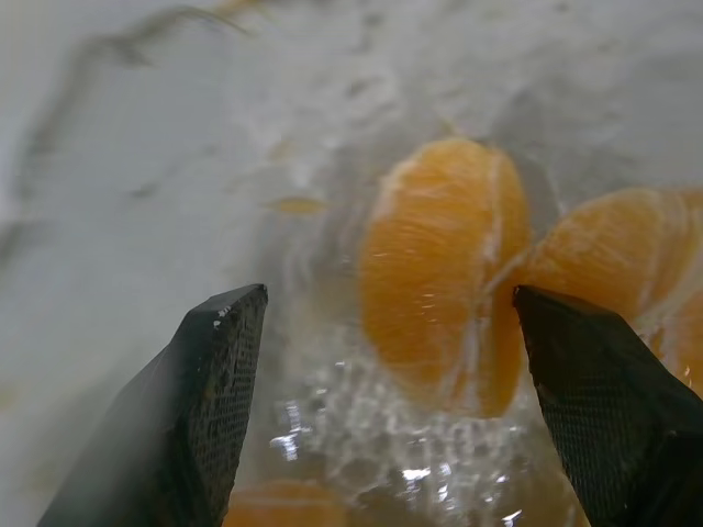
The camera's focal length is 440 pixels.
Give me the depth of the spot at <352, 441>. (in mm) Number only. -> 108
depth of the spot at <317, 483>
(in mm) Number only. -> 105
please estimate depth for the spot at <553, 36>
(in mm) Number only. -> 135
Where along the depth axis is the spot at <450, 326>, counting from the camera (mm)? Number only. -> 95
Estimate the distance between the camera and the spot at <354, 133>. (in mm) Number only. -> 126
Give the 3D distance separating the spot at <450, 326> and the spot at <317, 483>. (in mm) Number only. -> 51
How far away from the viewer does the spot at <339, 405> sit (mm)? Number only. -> 111
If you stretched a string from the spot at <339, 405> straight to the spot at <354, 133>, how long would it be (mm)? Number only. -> 76
